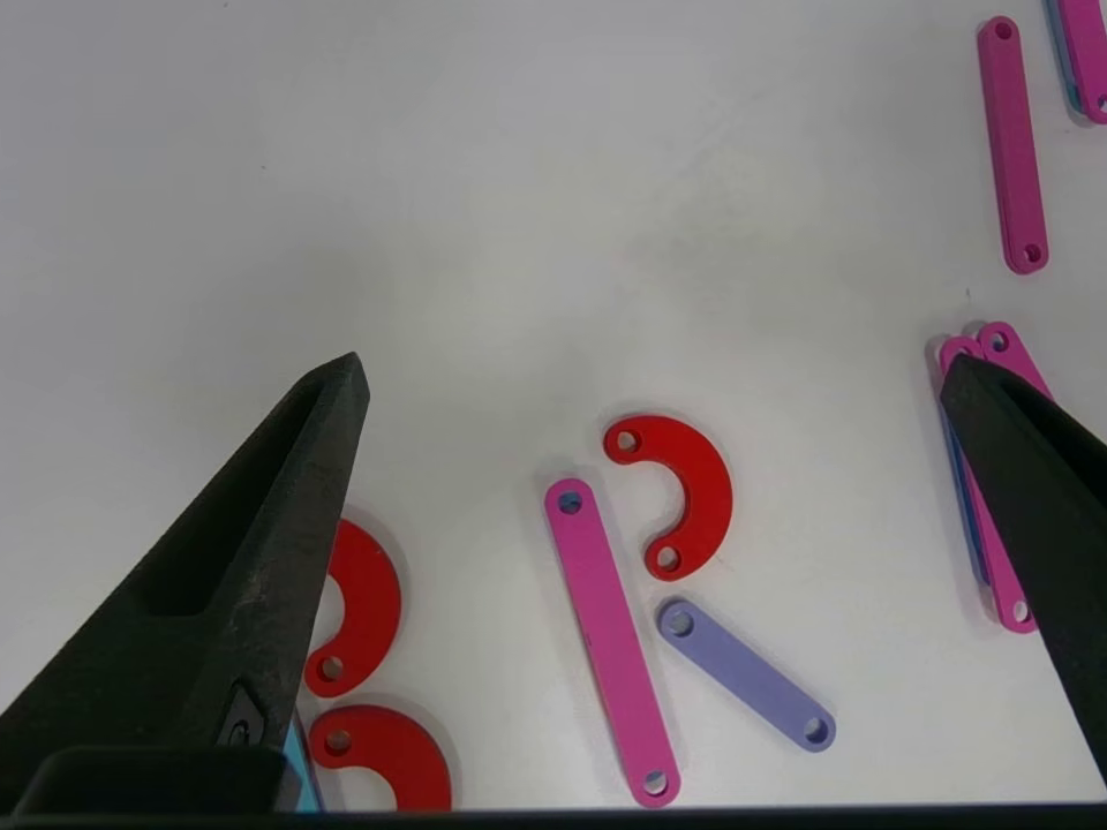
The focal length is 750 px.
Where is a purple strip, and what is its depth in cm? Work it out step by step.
Position in the image: (744, 672)
Edge pixels: (661, 606), (832, 743)
Apparent size = √((832 − 661)² + (743 − 606)²) = 219 px
Real size ≈ 9.1 cm
Depth = focal length × real size / apparent size = 750 × 9.1 / 219 = 31.2 cm
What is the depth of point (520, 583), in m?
0.297
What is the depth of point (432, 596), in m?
0.291
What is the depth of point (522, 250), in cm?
31.7
